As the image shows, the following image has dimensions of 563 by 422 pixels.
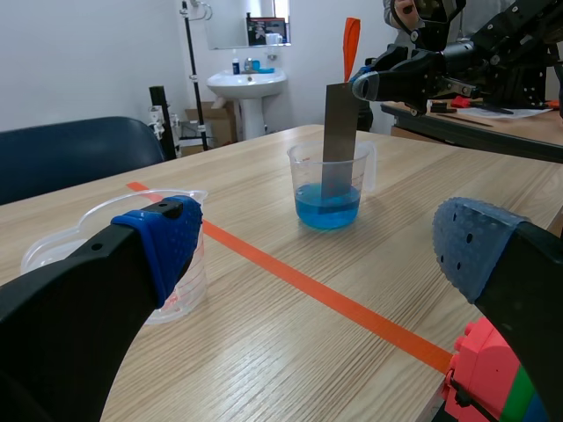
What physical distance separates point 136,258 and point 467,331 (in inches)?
8.24

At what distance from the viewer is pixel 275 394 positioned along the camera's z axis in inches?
8.62

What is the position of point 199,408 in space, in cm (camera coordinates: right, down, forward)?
(-5.2, 11.7, 21.0)

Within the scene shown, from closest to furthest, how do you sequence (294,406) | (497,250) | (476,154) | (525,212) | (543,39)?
(497,250)
(294,406)
(543,39)
(525,212)
(476,154)

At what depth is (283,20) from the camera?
2.429 meters

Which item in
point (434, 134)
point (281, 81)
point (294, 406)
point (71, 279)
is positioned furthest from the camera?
point (281, 81)

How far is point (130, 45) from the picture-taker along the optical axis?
2085 millimetres

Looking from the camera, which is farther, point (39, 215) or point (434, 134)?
point (434, 134)

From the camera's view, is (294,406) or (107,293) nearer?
(107,293)

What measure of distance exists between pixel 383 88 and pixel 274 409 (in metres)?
0.315

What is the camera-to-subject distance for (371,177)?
49.4 centimetres

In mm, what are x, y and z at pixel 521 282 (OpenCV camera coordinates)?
(56, 15, 81)

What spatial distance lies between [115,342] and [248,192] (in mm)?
456

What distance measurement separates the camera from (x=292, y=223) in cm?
43.0

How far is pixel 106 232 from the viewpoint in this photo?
0.280 feet

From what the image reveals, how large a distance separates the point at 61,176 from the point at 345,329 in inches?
23.90

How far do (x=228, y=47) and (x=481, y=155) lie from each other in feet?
8.418

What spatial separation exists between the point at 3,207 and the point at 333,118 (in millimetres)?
510

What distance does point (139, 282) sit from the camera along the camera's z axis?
0.294 feet

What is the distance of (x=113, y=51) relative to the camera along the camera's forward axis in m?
1.996

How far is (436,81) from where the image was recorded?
381mm

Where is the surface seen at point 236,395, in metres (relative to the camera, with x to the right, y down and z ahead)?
(-0.031, 0.113, 0.218)

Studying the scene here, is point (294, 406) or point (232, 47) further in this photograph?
point (232, 47)
